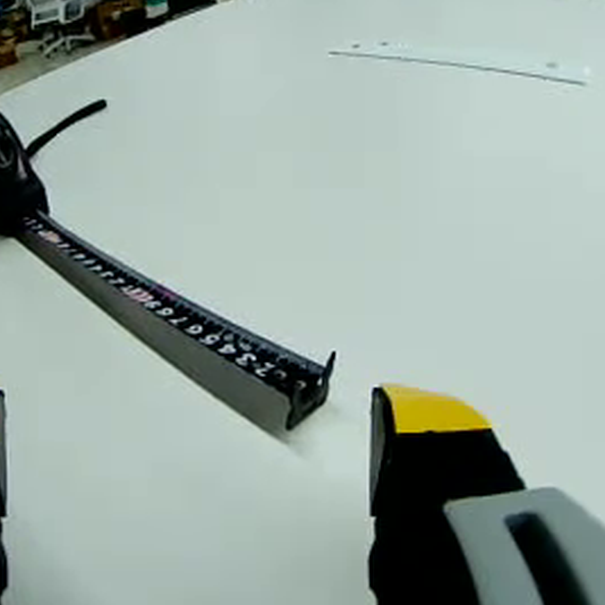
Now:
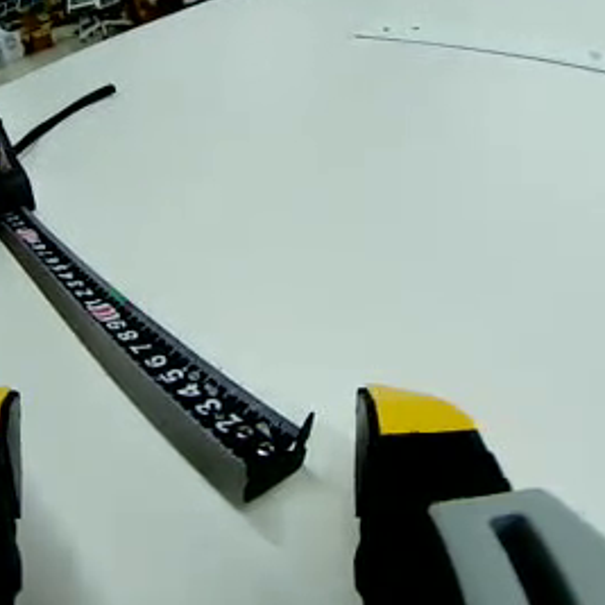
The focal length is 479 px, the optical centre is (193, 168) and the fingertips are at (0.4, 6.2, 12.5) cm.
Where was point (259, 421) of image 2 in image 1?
[289, 365]
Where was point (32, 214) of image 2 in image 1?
[49, 217]
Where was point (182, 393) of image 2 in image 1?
[221, 351]
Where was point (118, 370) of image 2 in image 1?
[159, 342]
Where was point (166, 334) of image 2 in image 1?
[199, 308]
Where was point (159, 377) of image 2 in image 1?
[200, 341]
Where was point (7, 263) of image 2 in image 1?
[31, 262]
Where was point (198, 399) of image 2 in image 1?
[236, 355]
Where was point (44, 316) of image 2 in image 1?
[76, 305]
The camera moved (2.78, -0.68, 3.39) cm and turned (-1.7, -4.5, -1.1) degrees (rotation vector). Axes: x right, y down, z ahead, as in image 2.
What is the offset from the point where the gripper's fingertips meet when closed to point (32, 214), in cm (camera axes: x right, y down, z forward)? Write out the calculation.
In image 1: (49, 217)
Lens distortion: small
With the camera's turn undone = (49, 217) rotated by (1.7, 4.5, 1.1) degrees = (89, 199)
Parallax in x = 89 - 32 = 57 px
Pixels from centre = 89 - 193 = -104 px
Depth = (focal length · move right - pixels from centre · move ahead) / parallax = (479 · 2.78 - (-104) · 3.39) / 57 = (1331.62 - (-352.56)) / 57 = 1684.18 / 57 = 29.5 cm
Right of the camera ≈ -10.3 cm
Down from the camera ≈ 3.0 cm
From the fingertips = (right, down, depth) - fingertips = (-10.3, 3.0, 29.5) - (0.4, 6.2, 12.5) = (-10.7, -3.2, 17.0) cm
Is that point where the fingertips would close? no
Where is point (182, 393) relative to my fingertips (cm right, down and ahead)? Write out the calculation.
In image 1: (221, 351)
Lens distortion: large, but it has little effect on this depth
With the camera's turn undone = (221, 351) rotated by (1.7, 4.5, 1.1) degrees = (255, 337)
Parallax in x = 255 - 182 = 73 px
Pixels from centre = 255 - 193 = 62 px
Depth = (focal length · move right - pixels from centre · move ahead) / parallax = (479 · 2.78 - 62 · 3.39) / 73 = (1331.62 - 210.18) / 73 = 1121.44 / 73 = 15.4 cm
Right of the camera ≈ -0.4 cm
Down from the camera ≈ 7.9 cm
From the fingertips = (right, down, depth) - fingertips = (-0.4, 7.9, 15.4) - (0.4, 6.2, 12.5) = (-0.8, 1.7, 2.9) cm
Is that point where the fingertips would close? no
